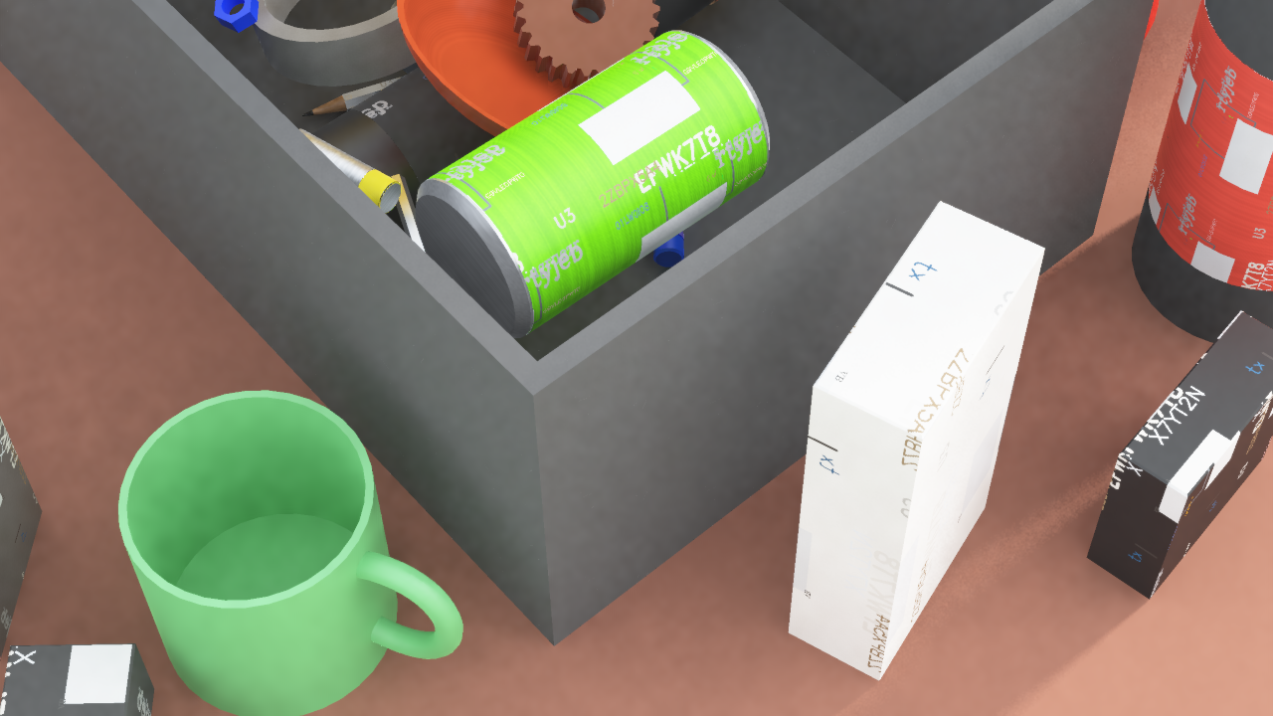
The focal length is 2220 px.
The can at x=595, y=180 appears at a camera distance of 78 centimetres.
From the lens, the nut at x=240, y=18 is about 93 centimetres away.
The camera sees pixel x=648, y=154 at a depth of 79 centimetres.
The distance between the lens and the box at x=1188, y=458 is 80 centimetres.
